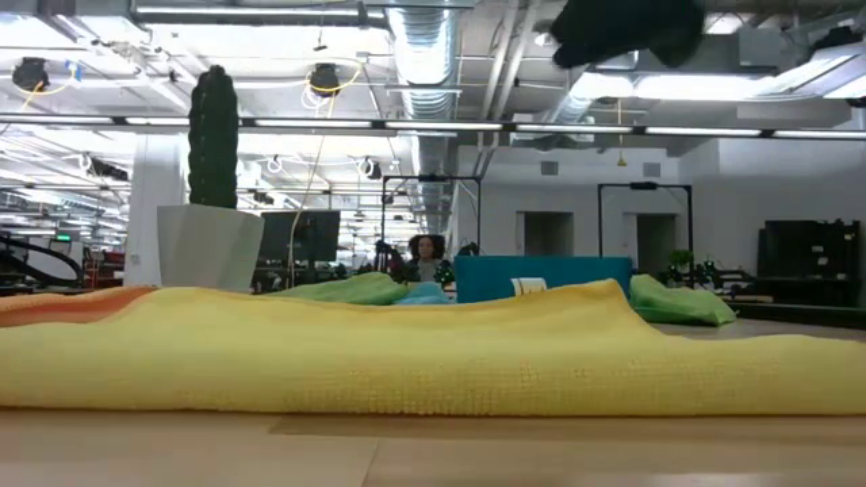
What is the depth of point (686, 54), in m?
0.30
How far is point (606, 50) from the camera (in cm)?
26.4
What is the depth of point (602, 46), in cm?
26.5
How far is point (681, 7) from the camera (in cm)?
29.0
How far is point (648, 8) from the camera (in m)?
0.26
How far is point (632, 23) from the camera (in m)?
0.26
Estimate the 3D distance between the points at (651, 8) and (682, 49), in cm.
4.7
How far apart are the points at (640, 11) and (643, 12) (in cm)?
0.2
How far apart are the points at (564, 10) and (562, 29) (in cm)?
1.0
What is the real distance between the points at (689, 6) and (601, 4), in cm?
10.5
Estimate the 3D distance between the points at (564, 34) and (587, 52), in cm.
3.7
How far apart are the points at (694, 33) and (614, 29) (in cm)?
6.3
